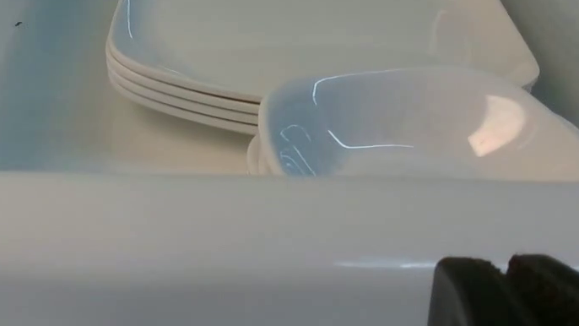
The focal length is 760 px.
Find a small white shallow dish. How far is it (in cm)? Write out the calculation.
Pixel: (417, 121)
Endpoints: (259, 118), (570, 125)
Size in pixels = sqrt((570 - 259)^2 + (125 - 118)^2) = 311 px
True size: about 12.2 cm
Distance from the camera = focal length * true size / size in pixels = 760 * 12.2 / 311 = 29.8 cm
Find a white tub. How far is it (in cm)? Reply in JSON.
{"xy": [79, 288], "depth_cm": 15.0}
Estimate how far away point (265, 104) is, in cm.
29.5
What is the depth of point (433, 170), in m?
0.31
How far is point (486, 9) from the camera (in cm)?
47.4
